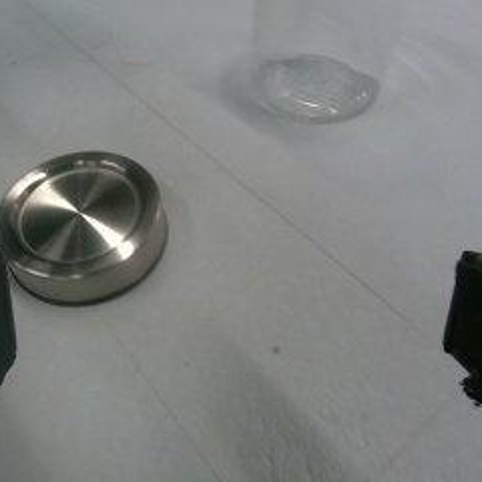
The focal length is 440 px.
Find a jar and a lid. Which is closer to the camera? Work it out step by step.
Jar: at (320, 69), depth ≈ 26.9 cm
Lid: at (83, 225), depth ≈ 18.3 cm
Comparison: 18.3 < 26.9
Closer: lid
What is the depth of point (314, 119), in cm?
24.3
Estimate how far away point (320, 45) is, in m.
0.28
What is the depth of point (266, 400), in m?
0.15
